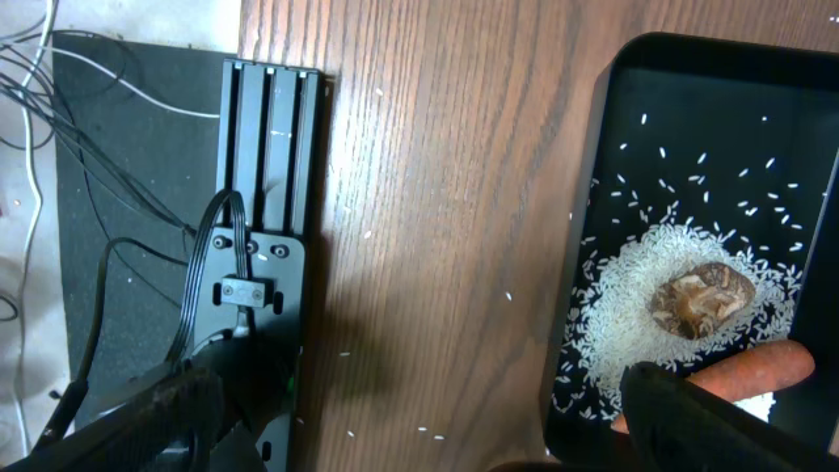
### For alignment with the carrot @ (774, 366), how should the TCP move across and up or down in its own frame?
To line the gripper up with the carrot @ (774, 366) in its own frame, it should move 23.2 centimetres to the right and 12.6 centimetres down.

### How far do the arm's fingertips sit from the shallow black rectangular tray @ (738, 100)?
About 29.6 centimetres straight-line.

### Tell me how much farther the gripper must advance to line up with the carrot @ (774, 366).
14.1 centimetres.

